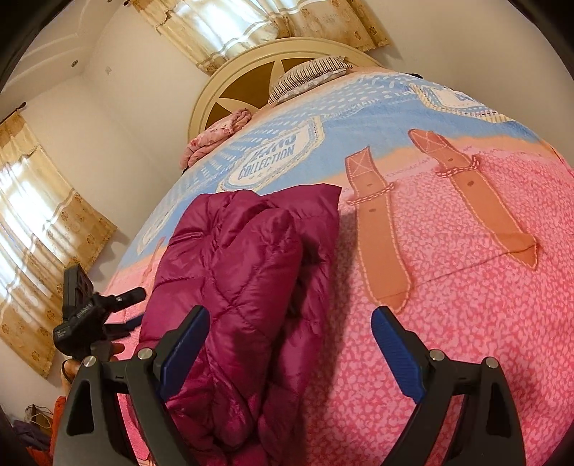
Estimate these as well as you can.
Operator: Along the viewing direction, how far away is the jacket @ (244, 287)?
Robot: The jacket @ (244, 287) has a depth from the camera of 140 mm.
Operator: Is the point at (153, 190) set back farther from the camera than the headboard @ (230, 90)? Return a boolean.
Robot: true
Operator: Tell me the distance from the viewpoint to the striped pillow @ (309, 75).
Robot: The striped pillow @ (309, 75) lies at roughly 1104 mm from the camera.
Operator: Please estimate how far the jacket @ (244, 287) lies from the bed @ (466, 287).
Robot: The direct distance between the jacket @ (244, 287) and the bed @ (466, 287) works out to 155 mm.
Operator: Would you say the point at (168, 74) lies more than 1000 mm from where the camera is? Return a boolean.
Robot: true
